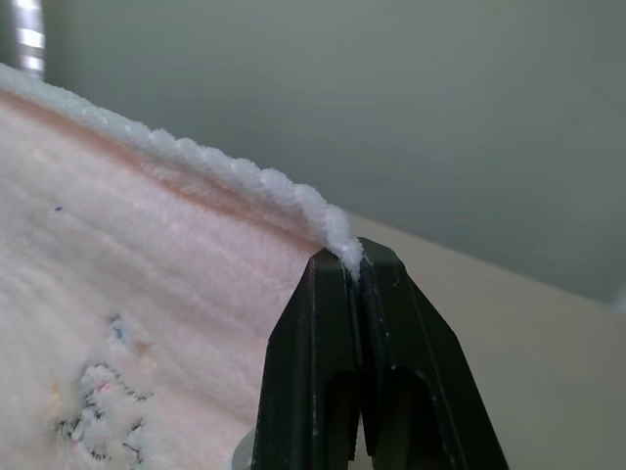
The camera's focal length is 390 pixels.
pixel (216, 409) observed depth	12.1 centimetres
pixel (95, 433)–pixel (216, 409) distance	6.1 centimetres
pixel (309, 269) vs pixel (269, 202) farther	pixel (269, 202)
